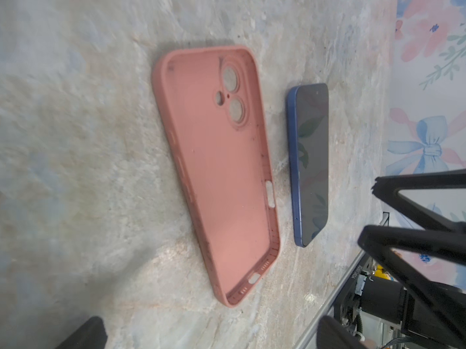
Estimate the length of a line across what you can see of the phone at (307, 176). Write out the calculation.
Physical size ≈ 14.8 cm
Opposite edges: (307, 85), (307, 245)
Size in pixels = 245 - 85 = 160 px
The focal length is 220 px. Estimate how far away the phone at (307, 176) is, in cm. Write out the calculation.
Distance = focal length * physical size / size in pixels = 220 * 14.8 / 160 = 20.4 cm
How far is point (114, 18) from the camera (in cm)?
9.4
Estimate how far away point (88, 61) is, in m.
0.088
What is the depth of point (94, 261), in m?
0.097
